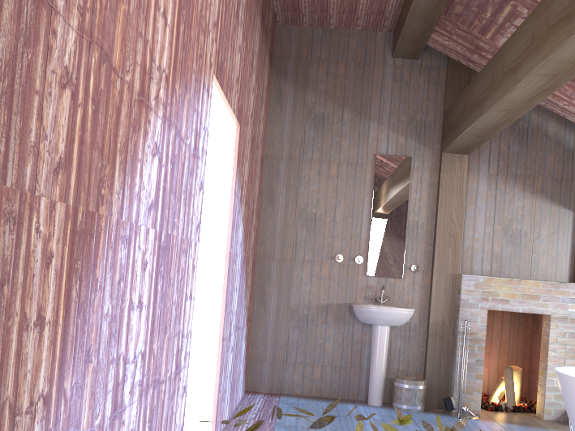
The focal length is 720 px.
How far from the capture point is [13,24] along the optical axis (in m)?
1.34

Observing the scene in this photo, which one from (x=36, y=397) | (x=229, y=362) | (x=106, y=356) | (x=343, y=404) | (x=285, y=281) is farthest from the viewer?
(x=285, y=281)

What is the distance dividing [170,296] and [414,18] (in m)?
4.00

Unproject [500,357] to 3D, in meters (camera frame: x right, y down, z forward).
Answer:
(2.41, 1.61, 8.07)

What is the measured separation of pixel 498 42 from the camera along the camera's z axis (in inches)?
254

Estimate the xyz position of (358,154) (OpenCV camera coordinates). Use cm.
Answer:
(69, -60, 711)

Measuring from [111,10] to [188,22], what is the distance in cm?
105

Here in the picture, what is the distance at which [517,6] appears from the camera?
566 centimetres

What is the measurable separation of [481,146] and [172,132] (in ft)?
16.1

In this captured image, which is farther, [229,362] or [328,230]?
[328,230]

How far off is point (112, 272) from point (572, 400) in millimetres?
3706

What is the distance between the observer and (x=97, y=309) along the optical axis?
6.46ft

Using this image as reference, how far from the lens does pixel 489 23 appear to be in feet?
20.3

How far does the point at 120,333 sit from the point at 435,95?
5527 millimetres

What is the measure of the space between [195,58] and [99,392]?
64.4 inches

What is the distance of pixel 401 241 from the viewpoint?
7.00 metres

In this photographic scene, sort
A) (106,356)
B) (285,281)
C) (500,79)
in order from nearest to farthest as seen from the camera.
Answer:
(106,356)
(500,79)
(285,281)

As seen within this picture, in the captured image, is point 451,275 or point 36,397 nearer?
point 36,397

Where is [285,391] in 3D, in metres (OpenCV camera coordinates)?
(-0.02, 1.72, 6.93)

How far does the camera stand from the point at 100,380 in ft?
6.68

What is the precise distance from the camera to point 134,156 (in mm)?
2248

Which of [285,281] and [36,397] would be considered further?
[285,281]

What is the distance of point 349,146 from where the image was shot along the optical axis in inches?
280
